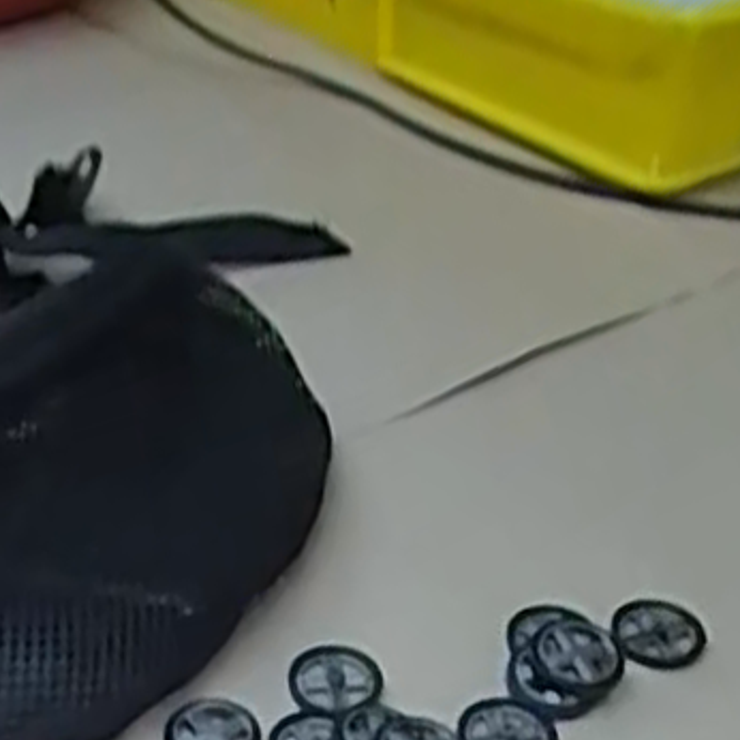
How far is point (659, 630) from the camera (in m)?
0.45
